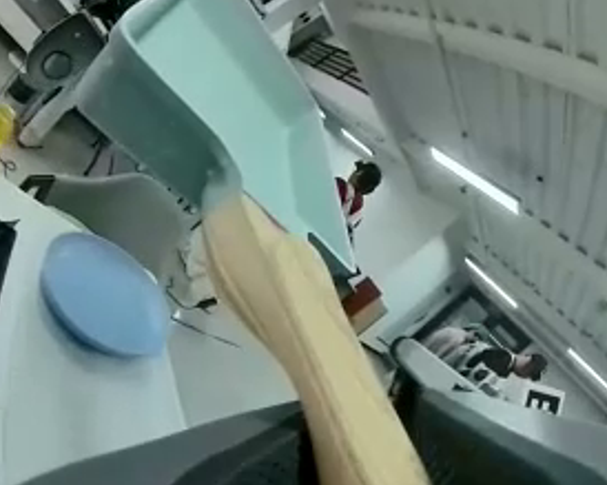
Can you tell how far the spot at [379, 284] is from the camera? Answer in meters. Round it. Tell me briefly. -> About 5.3 m from the camera.
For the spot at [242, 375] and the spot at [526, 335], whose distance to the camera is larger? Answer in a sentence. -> The spot at [526, 335] is deeper.
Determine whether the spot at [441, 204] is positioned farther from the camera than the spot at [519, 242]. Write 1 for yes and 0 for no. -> 1
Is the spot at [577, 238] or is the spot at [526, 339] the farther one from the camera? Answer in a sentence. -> The spot at [526, 339], it's more distant.
